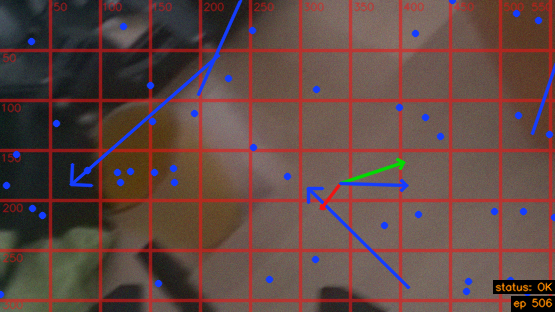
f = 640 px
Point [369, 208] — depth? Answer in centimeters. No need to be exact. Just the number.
27
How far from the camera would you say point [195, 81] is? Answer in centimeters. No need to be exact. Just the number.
63
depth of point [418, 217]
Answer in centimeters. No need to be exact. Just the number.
26
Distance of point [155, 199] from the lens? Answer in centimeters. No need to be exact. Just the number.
40
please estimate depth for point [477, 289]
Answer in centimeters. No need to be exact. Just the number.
23
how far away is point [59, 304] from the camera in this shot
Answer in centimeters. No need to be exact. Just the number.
49
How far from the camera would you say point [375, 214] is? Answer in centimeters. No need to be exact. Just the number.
27
